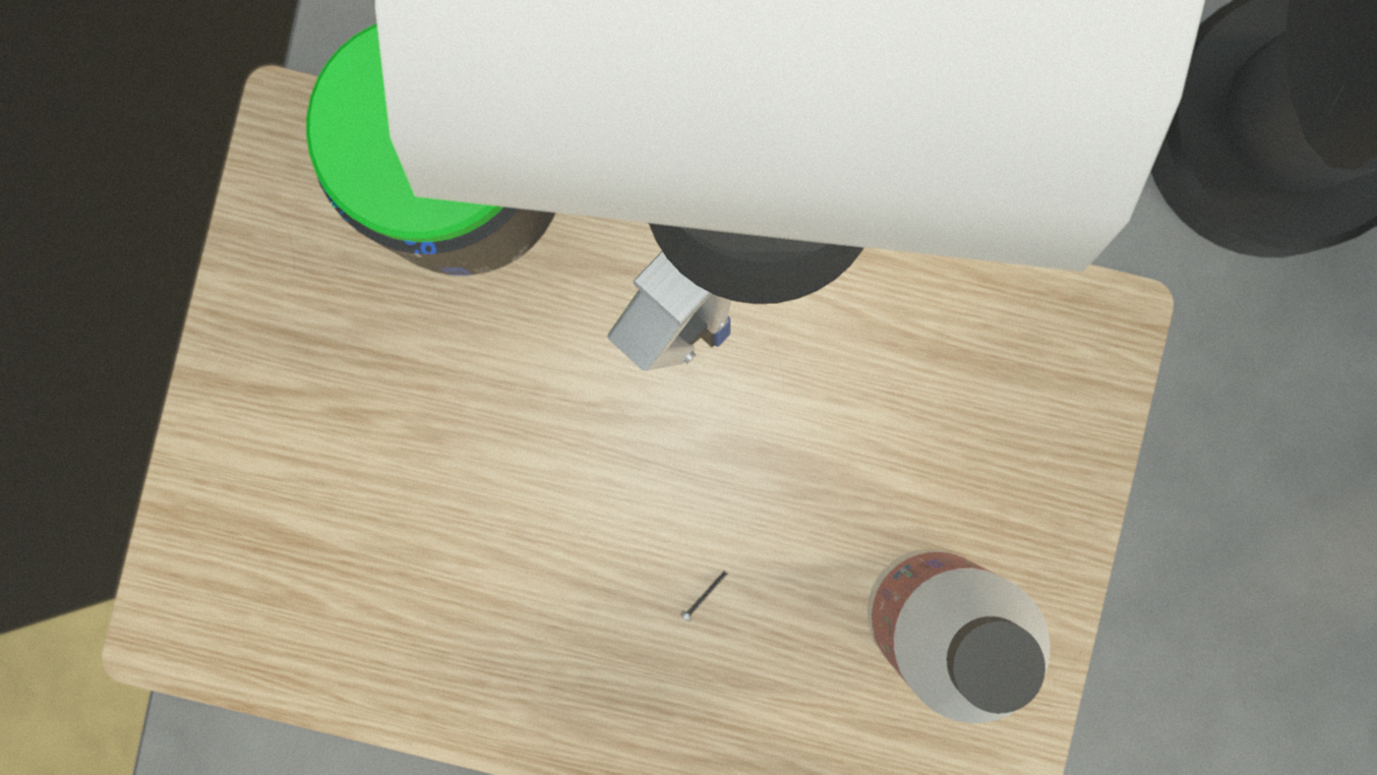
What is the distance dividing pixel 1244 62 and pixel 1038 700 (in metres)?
0.272

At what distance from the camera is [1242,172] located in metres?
0.563

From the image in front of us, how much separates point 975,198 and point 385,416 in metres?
0.423

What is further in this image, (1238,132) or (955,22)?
(1238,132)

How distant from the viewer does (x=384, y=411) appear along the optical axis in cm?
59.4

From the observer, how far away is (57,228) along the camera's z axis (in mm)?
1080

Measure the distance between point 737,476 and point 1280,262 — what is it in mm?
246

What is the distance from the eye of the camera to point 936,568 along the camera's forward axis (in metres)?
0.527

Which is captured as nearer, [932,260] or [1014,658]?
[1014,658]

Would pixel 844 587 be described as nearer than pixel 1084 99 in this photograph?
No

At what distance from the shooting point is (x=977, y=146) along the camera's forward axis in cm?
20.1

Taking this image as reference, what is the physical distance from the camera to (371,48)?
1.614ft

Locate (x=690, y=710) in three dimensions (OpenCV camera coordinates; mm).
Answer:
(1, 135, 591)

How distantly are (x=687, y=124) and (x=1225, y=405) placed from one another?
17.95 inches

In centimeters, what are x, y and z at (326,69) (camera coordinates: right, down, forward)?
(-12.6, -11.1, 49.2)

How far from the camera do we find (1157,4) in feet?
0.614

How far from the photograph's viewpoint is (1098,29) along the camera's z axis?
189 mm

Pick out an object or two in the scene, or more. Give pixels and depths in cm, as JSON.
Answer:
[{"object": "bolt", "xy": [702, 597], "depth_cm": 58.8}]
